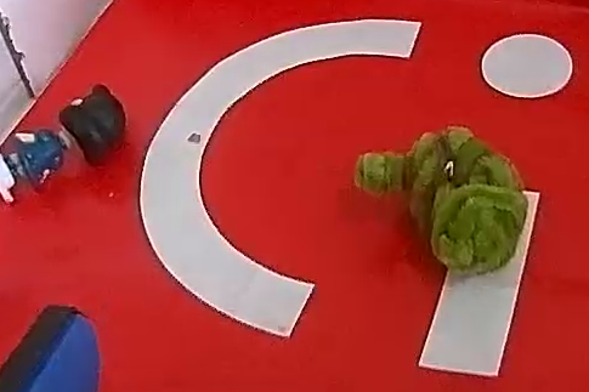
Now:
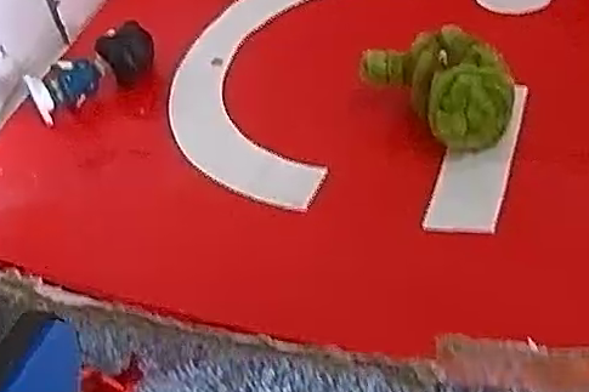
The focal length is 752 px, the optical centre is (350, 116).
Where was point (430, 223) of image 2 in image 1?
[427, 361]
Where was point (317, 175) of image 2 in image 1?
[302, 292]
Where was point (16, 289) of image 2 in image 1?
out of view
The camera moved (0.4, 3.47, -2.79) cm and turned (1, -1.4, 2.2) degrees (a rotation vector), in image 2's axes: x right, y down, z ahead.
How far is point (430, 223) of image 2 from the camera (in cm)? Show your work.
In image 1: (427, 361)
Lens distortion: too large to triangulate
Estimated depth ≈ 21.1 cm
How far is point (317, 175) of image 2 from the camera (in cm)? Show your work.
In image 1: (302, 292)
Lens distortion: small
Corrected for the turn = (302, 292) rotated by (-1, 1.4, -2.2) degrees = (327, 307)
Disparity in y = 307 - 175 = 132 px
Pixels from centre = 307 - 116 = 191 px
Depth = (focal length * move down - pixels from centre * move ahead) / disparity = (752 * 3.47 - 191 * (-2.79)) / 132 = (2609.44 - (-532.89)) / 132 = 3142.33 / 132 = 23.8 cm
